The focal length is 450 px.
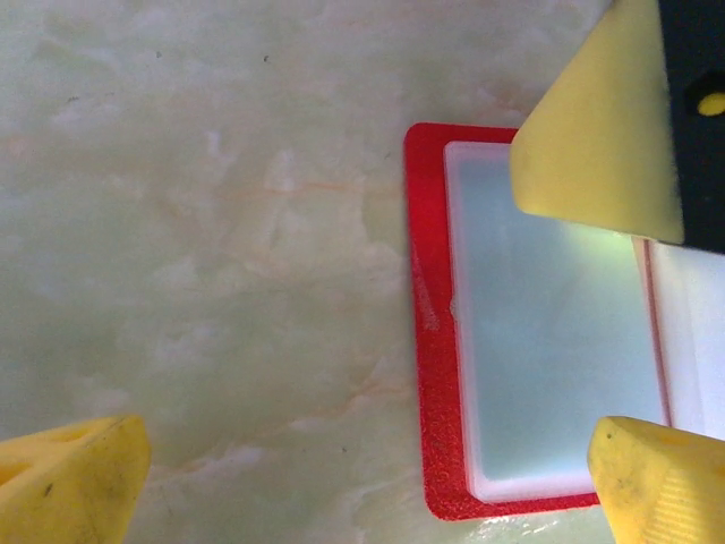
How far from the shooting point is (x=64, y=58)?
0.377 feet

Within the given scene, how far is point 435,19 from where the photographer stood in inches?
5.37

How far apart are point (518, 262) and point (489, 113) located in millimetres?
46

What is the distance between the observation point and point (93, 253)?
11.0cm

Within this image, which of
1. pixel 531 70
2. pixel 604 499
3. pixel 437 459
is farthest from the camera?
pixel 531 70

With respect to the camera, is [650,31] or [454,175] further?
[454,175]

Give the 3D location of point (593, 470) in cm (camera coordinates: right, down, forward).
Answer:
(4.7, 4.1, 9.1)

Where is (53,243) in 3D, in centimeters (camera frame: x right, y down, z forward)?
(-7.6, -0.7, 10.8)

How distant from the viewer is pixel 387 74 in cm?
13.1

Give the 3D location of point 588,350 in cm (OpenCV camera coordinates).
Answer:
(6.5, 2.3, 12.8)

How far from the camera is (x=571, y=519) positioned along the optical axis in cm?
12.2

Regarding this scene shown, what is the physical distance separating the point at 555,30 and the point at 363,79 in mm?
69

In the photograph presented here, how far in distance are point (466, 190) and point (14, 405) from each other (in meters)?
0.126

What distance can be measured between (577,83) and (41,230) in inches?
4.75

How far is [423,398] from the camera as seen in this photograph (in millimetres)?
119

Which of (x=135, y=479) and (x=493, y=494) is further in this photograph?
(x=493, y=494)

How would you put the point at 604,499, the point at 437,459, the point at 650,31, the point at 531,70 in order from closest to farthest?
the point at 650,31
the point at 604,499
the point at 437,459
the point at 531,70

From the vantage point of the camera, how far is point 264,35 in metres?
0.126

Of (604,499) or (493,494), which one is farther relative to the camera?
(493,494)

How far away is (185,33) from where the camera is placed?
0.399ft

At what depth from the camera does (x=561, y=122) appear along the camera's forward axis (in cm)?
7.4

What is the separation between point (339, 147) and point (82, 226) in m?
0.069

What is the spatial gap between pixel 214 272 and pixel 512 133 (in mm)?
96
